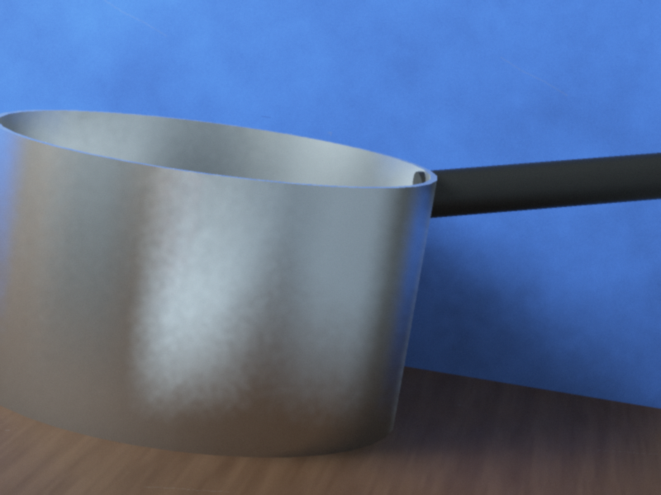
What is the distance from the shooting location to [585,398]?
966 millimetres

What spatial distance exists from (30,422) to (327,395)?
0.123 m

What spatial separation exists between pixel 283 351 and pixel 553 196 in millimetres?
172

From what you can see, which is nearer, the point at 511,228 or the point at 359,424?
the point at 359,424

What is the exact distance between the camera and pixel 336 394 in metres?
0.786

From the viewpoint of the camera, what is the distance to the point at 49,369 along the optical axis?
774mm

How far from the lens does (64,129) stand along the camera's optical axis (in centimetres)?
90.0

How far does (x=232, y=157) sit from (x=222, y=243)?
0.195 metres

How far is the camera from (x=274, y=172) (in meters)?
0.936

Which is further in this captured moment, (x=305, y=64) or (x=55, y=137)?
(x=305, y=64)

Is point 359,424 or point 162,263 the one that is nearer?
point 162,263

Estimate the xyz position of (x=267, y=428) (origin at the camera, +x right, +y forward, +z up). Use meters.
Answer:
(-0.026, 0.771, -0.074)

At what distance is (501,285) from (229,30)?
0.192 metres

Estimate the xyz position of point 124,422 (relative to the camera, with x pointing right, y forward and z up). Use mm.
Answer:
(-84, 764, -71)

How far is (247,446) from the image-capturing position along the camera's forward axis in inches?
30.30

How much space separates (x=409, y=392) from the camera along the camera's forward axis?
92.4 cm

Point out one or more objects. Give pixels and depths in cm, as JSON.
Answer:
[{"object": "pot", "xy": [230, 275], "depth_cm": 75.2}]

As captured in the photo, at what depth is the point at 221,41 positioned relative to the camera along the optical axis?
3.178ft
